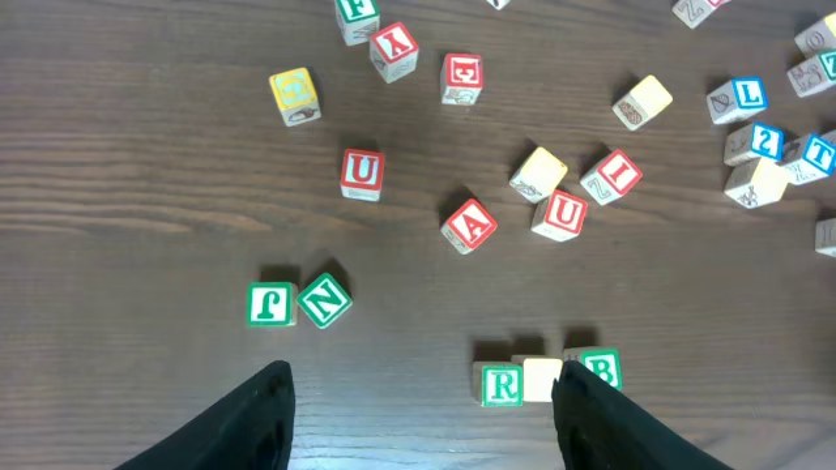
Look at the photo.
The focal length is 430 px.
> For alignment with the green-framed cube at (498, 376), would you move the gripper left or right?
The answer is right.
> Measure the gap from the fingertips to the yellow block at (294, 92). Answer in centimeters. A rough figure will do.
29cm in a straight line.
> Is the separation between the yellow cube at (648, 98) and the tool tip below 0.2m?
no
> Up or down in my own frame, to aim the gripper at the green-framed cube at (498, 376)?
To aim directly at the green-framed cube at (498, 376), the end effector must shift, in its own frame, down.
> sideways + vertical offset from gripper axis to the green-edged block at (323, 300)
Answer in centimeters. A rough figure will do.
It's 7cm left and 10cm down in the gripper's frame.
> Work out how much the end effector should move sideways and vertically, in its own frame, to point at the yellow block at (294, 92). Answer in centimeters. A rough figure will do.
The in-plane displacement from the gripper axis to the yellow block at (294, 92) amounts to 10cm left and 3cm up.
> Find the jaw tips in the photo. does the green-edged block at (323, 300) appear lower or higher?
The green-edged block at (323, 300) is higher in the photo.
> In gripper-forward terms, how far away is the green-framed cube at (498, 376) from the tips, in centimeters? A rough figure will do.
Something like 16cm.
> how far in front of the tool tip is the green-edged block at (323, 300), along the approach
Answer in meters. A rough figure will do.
Around 0.18m forward.
